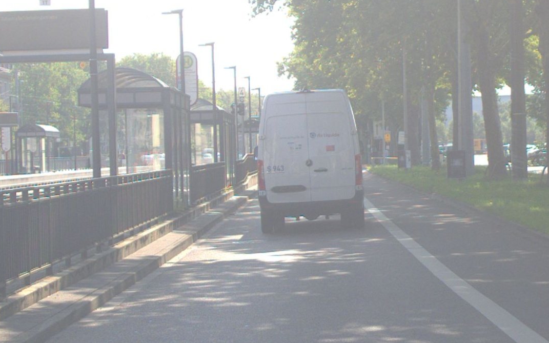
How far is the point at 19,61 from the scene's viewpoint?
86.6ft

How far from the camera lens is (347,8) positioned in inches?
2524

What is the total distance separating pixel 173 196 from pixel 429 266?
10225 mm

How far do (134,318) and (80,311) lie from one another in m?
0.57

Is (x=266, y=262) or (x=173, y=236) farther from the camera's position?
(x=173, y=236)

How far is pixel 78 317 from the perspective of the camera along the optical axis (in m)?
15.5

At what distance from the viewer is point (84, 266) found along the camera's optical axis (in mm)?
20139

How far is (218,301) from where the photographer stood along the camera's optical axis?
1796cm

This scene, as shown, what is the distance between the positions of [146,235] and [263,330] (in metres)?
12.4

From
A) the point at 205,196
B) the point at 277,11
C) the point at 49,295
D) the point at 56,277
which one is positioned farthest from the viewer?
the point at 277,11

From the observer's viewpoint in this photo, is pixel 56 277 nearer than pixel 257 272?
Yes

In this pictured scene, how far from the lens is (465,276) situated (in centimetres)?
2051

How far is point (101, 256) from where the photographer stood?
21958mm

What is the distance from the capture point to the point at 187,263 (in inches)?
1009

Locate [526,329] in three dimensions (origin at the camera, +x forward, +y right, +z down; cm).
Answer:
(1475, 212, 132)

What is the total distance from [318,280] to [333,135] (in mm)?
11147

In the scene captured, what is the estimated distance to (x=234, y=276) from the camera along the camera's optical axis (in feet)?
71.3

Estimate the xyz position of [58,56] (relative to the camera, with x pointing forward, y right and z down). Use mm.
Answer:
(26430, -3238, -1723)

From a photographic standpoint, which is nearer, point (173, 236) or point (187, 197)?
point (173, 236)

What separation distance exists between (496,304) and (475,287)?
2.27 meters

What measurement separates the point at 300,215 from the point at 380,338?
61.3 feet

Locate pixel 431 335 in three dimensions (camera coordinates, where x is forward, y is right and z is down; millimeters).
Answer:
(14444, 1295, 1336)

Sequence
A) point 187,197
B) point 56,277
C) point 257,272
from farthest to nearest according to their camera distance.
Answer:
point 187,197
point 257,272
point 56,277
